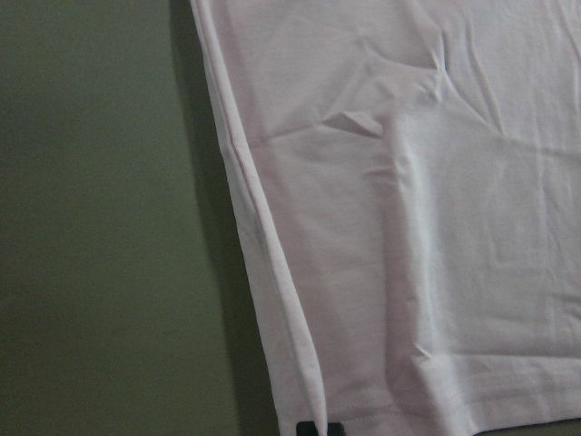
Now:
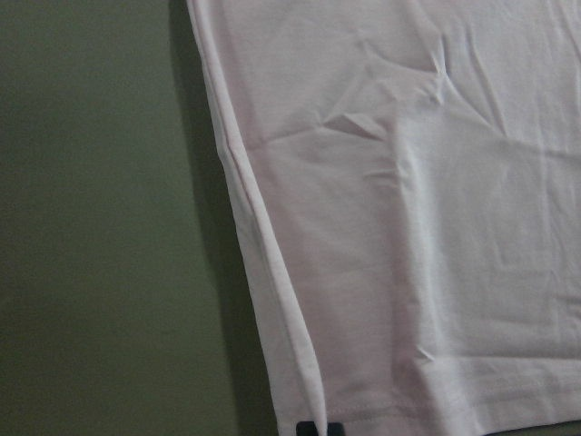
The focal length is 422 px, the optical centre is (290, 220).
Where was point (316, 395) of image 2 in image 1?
moved
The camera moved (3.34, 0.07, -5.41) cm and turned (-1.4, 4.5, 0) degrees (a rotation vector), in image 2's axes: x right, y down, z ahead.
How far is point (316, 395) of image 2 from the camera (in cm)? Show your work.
In image 1: it moved, so can't triangulate
Estimated depth ~ 17.3 cm
